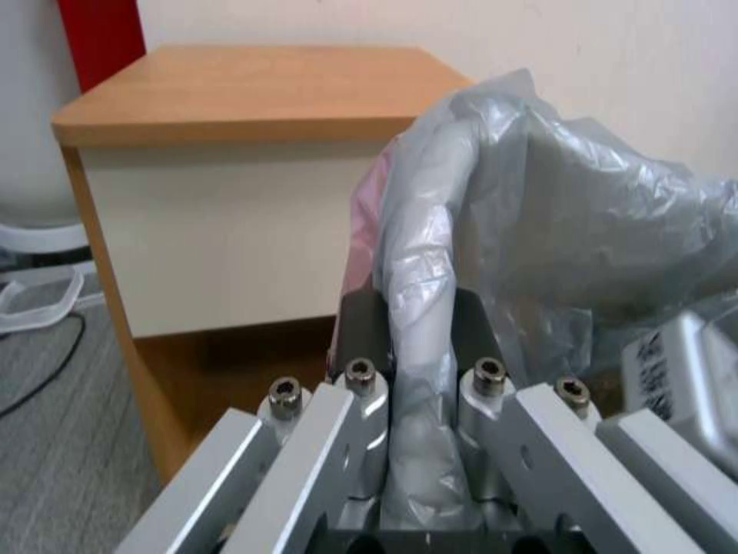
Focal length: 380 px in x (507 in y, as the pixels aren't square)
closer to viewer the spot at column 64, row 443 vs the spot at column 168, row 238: The spot at column 168, row 238.
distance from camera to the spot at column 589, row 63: 72.5 cm.
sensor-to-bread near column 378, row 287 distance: No bread in view.
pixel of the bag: column 430, row 230
